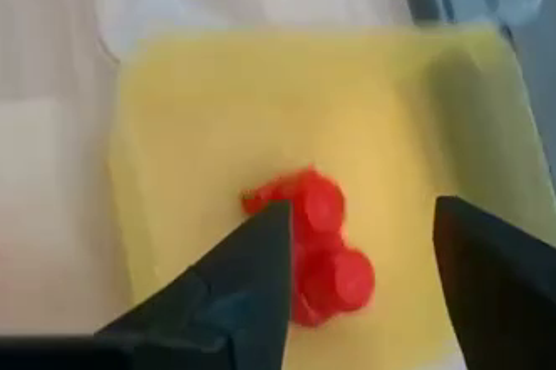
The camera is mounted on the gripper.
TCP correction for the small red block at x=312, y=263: 0.9 cm left, then 7.3 cm down
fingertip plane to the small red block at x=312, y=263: 9.9 cm
